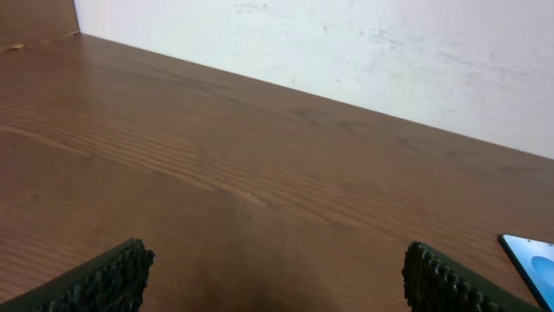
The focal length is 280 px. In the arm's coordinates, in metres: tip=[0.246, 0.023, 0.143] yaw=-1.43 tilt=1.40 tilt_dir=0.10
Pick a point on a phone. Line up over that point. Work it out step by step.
Phone: at (533, 259)
Spot straight below the gripper: below the image
Offset right in the image ≈ 0.335 m
Offset up in the image ≈ 0.136 m
Image right, in the arm's axes = (cos(yaw), sin(yaw)) = (cos(-1.43), sin(-1.43)) = (0.140, -0.990)
Image up, in the arm's axes = (-sin(yaw), cos(yaw)) = (0.990, 0.140)
Move = offset right * image right + offset up * image up = 0.335 * (0.140, -0.990) + 0.136 * (0.990, 0.140) = (0.182, -0.313) m
Goal = tip + move = (0.246, 0.023) + (0.182, -0.313) = (0.428, -0.290) m
Distance to move = sqrt(0.182^2 + (-0.313)^2) = 0.362 m
Lined up already (within 0.02 m)? 0.362 >= 0.02, so no
